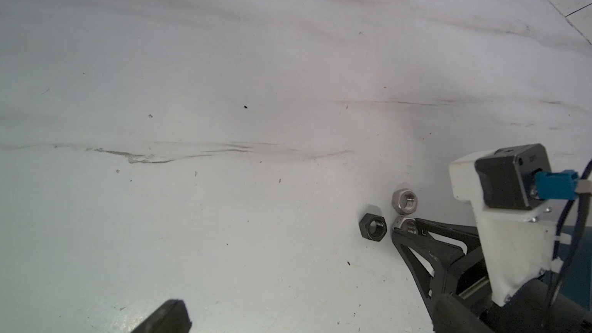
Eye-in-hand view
What's the distance between the gripper's fingertips and the shiny hexagonal nut located at column 404, row 197?
[A] 0.21 metres [B] 0.10 metres [C] 0.07 metres [D] 0.15 metres
Answer:
A
How far left or right should I steer the arm to line up with the black nut located at column 373, row 226?
[A] right: 0.07 metres [B] left: 0.07 metres
Answer:
A
How far is the black nut located at column 373, row 226 in front of your fingers, counting only the gripper's forward direction?
[A] 0.15 metres [B] 0.03 metres [C] 0.07 metres
Answer:
A
